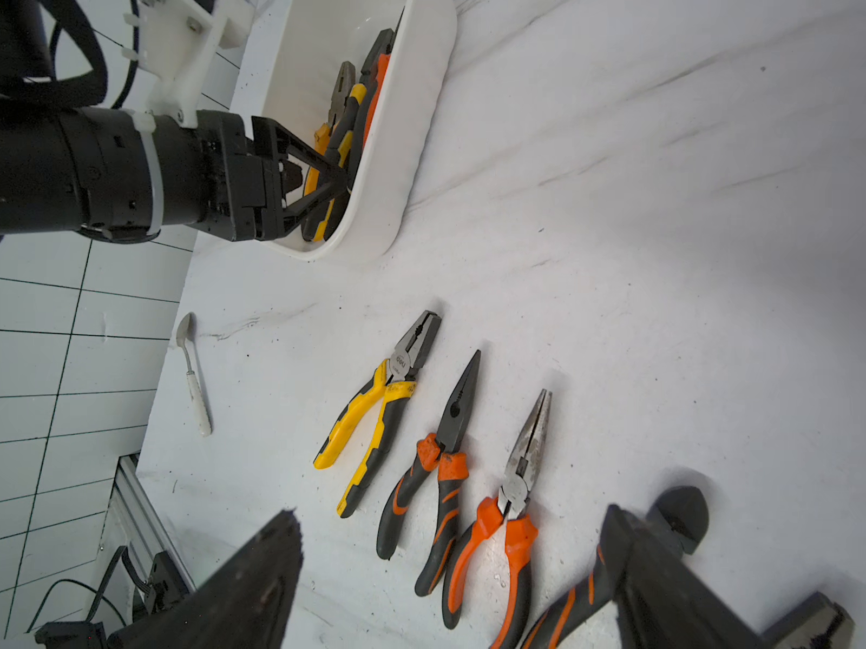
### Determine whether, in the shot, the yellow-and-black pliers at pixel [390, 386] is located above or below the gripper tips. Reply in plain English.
In the shot, the yellow-and-black pliers at pixel [390, 386] is above the gripper tips.

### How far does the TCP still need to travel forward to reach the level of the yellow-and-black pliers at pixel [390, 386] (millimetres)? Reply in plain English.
Ignoring sideways offset, the yellow-and-black pliers at pixel [390, 386] is ahead of the fingertips along the gripper's axis by 171 millimetres.

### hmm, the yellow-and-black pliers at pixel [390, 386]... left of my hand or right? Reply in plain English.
Horizontally, the yellow-and-black pliers at pixel [390, 386] is offset from the gripper to the left.

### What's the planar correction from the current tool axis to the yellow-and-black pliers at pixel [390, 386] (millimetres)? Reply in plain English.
The in-plane displacement from the gripper axis to the yellow-and-black pliers at pixel [390, 386] amounts to 51 millimetres left and 79 millimetres down.

